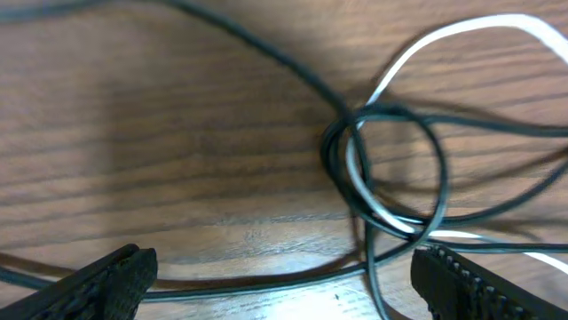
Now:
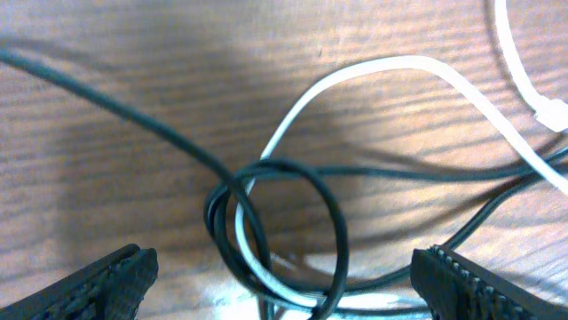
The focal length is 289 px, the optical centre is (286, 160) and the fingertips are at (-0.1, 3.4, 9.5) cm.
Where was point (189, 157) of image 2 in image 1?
[311, 92]
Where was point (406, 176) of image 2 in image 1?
[496, 128]
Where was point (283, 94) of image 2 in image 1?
[390, 41]
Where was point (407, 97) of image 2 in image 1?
[498, 49]
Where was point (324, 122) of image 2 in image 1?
[425, 69]
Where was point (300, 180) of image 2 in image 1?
[407, 123]
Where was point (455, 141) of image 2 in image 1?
[543, 93]
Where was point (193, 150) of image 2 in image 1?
[316, 86]
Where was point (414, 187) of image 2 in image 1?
[500, 138]
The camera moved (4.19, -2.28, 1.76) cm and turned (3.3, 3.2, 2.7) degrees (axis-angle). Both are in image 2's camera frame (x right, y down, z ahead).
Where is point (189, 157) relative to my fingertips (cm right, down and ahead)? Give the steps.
In image 1: (311, 92)
Lens distortion: small
Without the rotation = (311, 92) rotated by (-3.3, -3.2, -2.7) degrees = (292, 109)
Shift in x = 292 - 189 = 103 px
Pixels from centre = 292 - 286 = 6 px
Depth = (focal length * move right - pixels from centre * move ahead) / shift = (289 * 4.19 - 6 * 1.76) / 103 = (1210.91 - 10.56) / 103 = 1200.35 / 103 = 11.7 cm
Right of the camera = (x - centre x) * depth / focal length = (189 - 286) * 11.7 / 289 = -3.9 cm
Down from the camera = (y - centre y) * depth / focal length = (157 - 160) * 11.7 / 289 = -0.1 cm
From the fingertips = (right, down, depth) - fingertips = (-3.9, -0.1, 11.7) - (-0.1, 3.4, 9.5) = (-3.8, -3.5, 2.2) cm
Between the fingers? no
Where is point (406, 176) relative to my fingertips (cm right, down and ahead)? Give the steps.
In image 1: (496, 128)
Lens distortion: small
Without the rotation = (496, 128) rotated by (-3.3, -3.2, -2.7) degrees = (470, 137)
Shift in x = 470 - 406 = 64 px
Pixels from centre = 470 - 286 = 184 px
Depth = (focal length * move right - pixels from centre * move ahead) / shift = (289 * 4.19 - 184 * 1.76) / 64 = (1210.91 - 323.84) / 64 = 887.07 / 64 = 13.9 cm
Right of the camera = (x - centre x) * depth / focal length = (406 - 286) * 13.9 / 289 = 5.8 cm
Down from the camera = (y - centre y) * depth / focal length = (176 - 160) * 13.9 / 289 = 0.8 cm
From the fingertips = (right, down, depth) - fingertips = (5.8, 0.8, 13.9) - (-0.1, 3.4, 9.5) = (5.9, -2.6, 4.4) cm
Between the fingers? no
